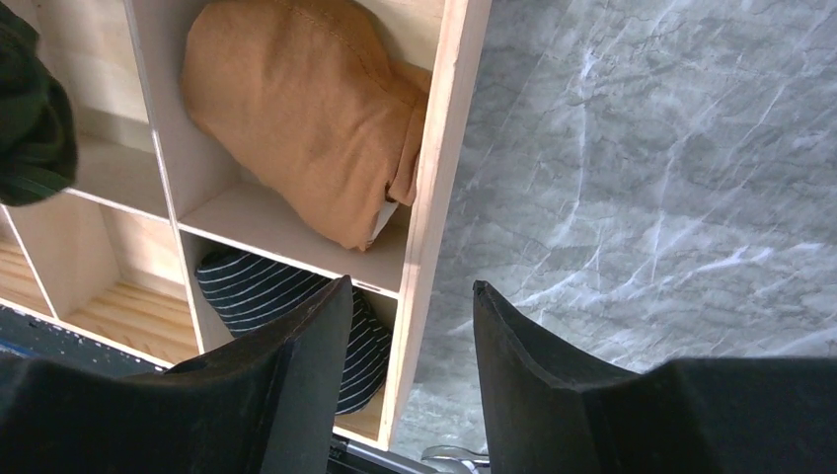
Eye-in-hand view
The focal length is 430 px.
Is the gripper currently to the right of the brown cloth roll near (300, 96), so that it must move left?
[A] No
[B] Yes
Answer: [B]
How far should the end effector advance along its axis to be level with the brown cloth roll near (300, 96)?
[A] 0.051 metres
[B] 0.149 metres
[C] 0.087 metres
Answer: [A]
